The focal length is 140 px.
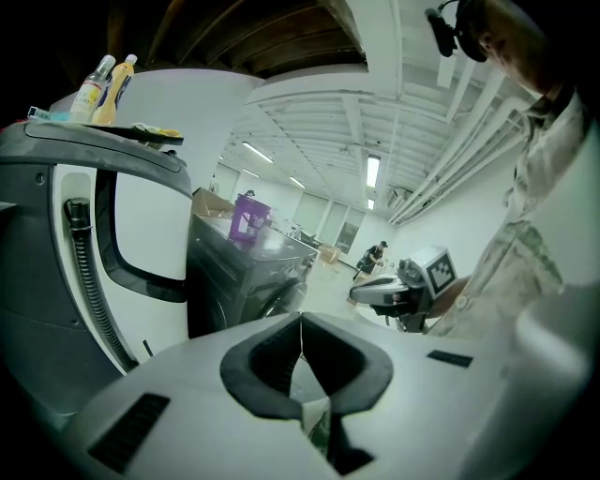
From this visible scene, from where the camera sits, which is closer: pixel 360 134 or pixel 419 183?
pixel 360 134

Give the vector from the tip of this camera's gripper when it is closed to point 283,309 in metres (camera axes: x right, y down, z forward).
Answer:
(-0.087, 0.276, 0.544)

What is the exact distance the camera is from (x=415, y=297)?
0.192 metres

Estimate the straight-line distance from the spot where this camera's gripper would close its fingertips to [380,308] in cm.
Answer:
19.7

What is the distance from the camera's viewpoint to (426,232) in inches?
97.05

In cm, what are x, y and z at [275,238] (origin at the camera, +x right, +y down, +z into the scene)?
(-14.7, -2.7, 83.8)

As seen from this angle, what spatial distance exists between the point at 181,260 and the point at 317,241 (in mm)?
4818

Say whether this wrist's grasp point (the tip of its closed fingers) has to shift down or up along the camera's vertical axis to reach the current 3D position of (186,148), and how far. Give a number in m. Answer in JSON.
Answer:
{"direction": "up", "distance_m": 1.015}

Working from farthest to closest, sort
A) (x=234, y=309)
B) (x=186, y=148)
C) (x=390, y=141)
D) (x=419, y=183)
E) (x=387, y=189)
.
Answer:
(x=387, y=189), (x=419, y=183), (x=390, y=141), (x=186, y=148), (x=234, y=309)

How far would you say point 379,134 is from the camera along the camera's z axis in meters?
1.711

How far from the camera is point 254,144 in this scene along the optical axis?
3772 mm

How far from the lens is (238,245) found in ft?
1.685

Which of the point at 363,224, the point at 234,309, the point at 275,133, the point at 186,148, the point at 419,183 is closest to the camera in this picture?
the point at 234,309

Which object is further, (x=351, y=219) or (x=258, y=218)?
(x=351, y=219)

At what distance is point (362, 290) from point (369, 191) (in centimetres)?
452.3

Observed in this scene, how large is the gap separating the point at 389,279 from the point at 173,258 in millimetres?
543

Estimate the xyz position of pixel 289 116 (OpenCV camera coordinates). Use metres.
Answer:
(-0.194, -2.346, 2.098)

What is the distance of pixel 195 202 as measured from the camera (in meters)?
1.052

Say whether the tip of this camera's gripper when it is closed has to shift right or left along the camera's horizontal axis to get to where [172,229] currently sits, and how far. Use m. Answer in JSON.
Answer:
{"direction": "left", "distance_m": 0.338}

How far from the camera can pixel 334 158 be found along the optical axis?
10.244 feet

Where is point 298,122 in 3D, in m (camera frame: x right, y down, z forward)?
(-0.020, -2.290, 2.194)

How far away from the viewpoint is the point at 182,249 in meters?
0.363

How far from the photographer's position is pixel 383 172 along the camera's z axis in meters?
2.629

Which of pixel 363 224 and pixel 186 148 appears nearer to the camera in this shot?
pixel 186 148

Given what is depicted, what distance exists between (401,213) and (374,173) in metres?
2.190

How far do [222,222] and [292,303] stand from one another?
577 mm

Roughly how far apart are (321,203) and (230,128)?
403.1 centimetres
